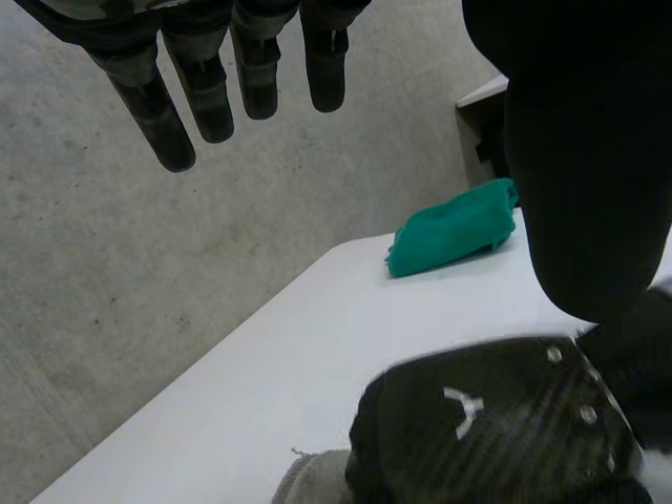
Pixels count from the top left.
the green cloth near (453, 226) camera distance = 0.617 m.
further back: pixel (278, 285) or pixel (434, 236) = Pixel (278, 285).
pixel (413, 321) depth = 0.534 m.
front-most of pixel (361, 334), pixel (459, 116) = Pixel (361, 334).
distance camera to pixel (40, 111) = 0.590 m.
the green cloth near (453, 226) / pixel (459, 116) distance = 1.255 m.
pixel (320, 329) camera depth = 0.627 m.
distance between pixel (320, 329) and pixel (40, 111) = 0.517 m.
